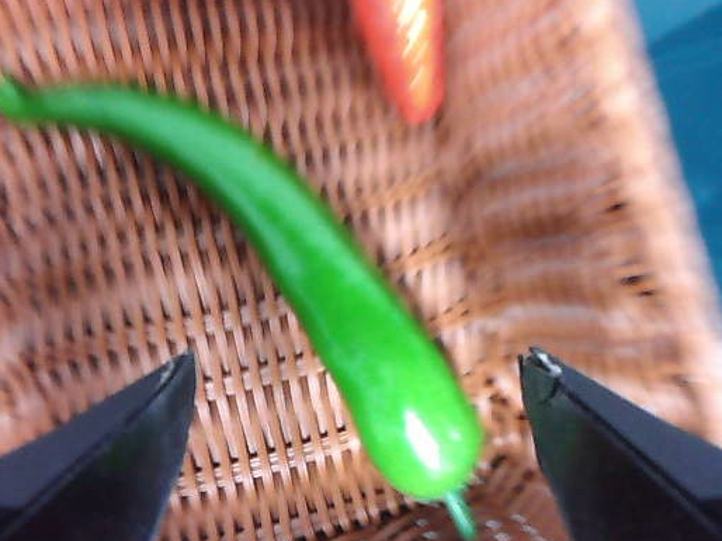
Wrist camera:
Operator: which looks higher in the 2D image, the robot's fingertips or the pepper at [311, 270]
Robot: the pepper at [311, 270]
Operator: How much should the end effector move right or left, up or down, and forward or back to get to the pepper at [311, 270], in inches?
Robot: 0.5 inches left, 0.3 inches up, 1.5 inches forward
